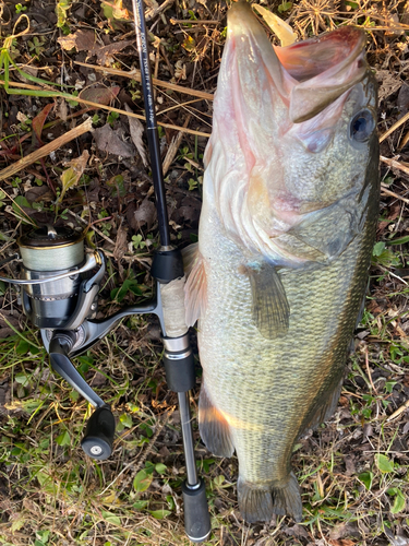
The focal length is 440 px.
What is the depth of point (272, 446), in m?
0.350
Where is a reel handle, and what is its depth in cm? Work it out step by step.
Pixel: (101, 413)
Edge pixels: (56, 331), (108, 455)
Span in the image = √((108 - 56)² + (455 - 331)²) = 134 px
Actual span ≈ 9.6 cm
Distance = focal length × actual span / span in the image = 440 × 9.6 / 134 = 31.5 cm
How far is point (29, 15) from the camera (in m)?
0.353
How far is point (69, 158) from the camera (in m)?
0.369
